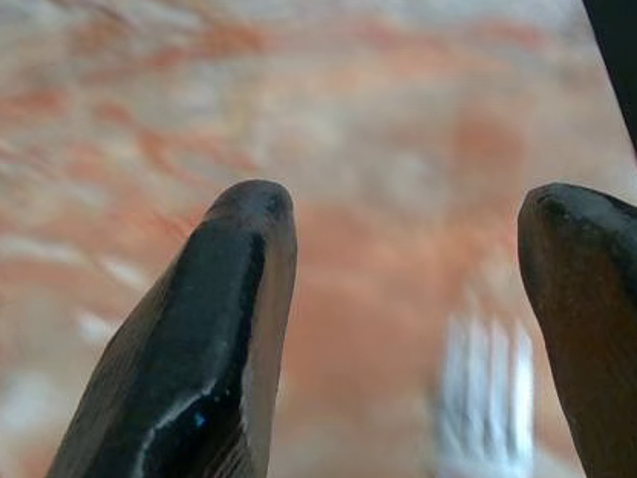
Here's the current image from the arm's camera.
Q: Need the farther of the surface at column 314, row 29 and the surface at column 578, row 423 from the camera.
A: surface at column 314, row 29
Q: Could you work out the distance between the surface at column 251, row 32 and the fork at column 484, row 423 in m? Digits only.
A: 0.367
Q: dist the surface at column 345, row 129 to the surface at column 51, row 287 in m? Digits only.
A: 0.168
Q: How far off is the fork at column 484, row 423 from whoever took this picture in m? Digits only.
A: 0.172
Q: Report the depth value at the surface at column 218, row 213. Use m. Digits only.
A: 0.081
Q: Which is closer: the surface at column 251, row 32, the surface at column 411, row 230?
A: surface at column 411, row 230
